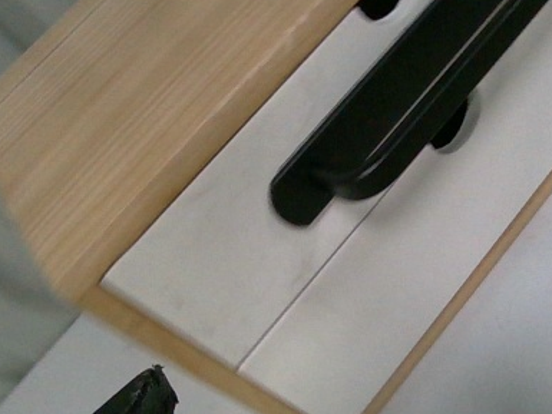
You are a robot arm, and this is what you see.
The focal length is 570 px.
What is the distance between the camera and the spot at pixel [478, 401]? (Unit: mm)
Estimated at 308 mm.
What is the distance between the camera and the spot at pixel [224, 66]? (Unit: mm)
Estimated at 230 mm.
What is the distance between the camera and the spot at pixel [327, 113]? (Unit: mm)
Estimated at 238 mm.
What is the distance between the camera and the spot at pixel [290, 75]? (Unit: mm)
Estimated at 224 mm.
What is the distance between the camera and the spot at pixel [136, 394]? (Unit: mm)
Estimated at 90 mm.
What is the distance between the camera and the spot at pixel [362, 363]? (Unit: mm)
Estimated at 307 mm.
